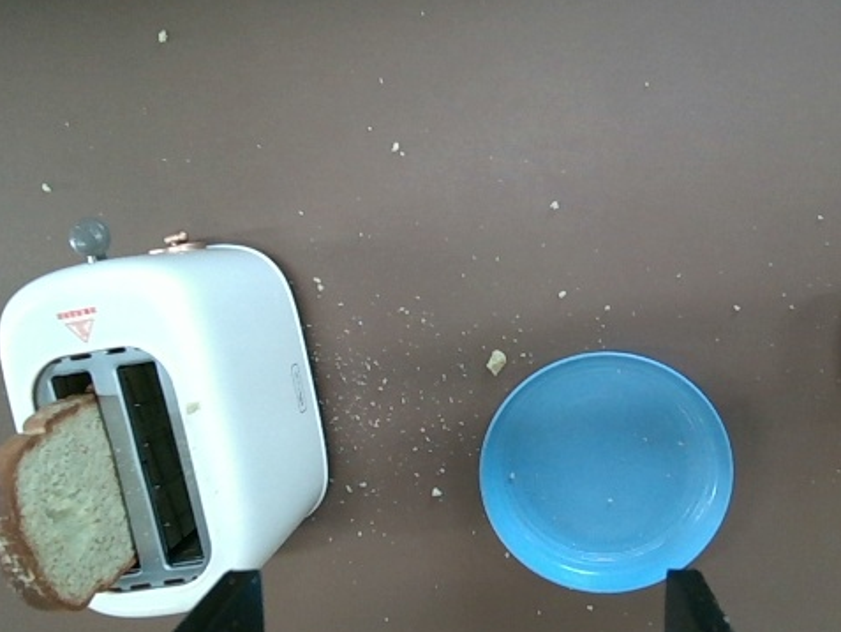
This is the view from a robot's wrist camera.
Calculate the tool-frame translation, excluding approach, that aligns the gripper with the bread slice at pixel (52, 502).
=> 9.2 inches left and 1.9 inches down
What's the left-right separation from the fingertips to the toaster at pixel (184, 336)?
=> 7.0 inches left
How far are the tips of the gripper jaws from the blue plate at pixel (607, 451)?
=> 15.6 inches
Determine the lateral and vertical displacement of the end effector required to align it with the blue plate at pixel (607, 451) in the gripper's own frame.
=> 3.5 inches right and 2.8 inches down
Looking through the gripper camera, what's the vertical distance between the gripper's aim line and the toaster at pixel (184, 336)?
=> 1.4 inches up
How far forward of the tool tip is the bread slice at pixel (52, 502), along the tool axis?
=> 7.6 inches
